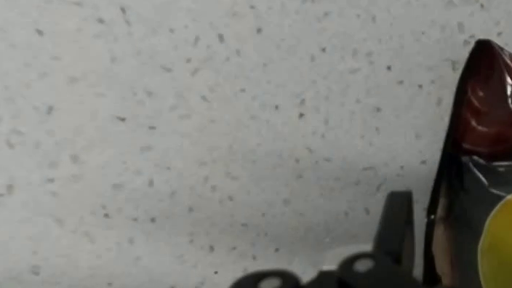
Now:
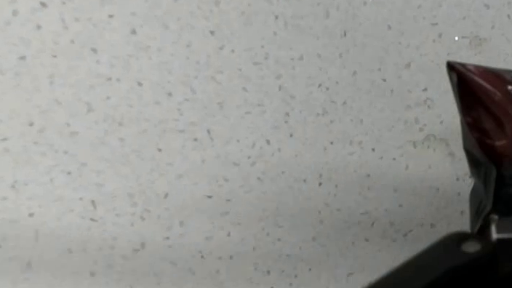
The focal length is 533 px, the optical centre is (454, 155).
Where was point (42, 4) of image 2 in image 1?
out of view
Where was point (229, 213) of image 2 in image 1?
[163, 151]
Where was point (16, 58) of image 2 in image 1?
out of view
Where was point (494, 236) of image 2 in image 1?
on the gripper
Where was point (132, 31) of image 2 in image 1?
out of view
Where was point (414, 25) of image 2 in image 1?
out of view
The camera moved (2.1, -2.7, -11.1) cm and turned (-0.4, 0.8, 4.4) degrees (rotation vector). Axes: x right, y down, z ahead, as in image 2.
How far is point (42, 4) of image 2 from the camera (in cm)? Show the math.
Match in image 1: out of view, so can't triangulate
Depth by eye ≈ 25.0 cm
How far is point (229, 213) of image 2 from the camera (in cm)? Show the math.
Match in image 1: (163, 151)
Lens distortion: small
Corrected for the turn = (163, 151) rotated by (0.4, -0.8, -4.4) degrees = (154, 170)
Shift in x = 154 - 229 = -75 px
Pixels from centre = 154 - 454 = -300 px
Depth = (focal length * move right - pixels from centre * move ahead) / shift = (533 * 2.1 - (-300) * (-11.1)) / (-75) = (1119.3 - 3330) / (-75) = -2210.7 / (-75) = 29.5 cm
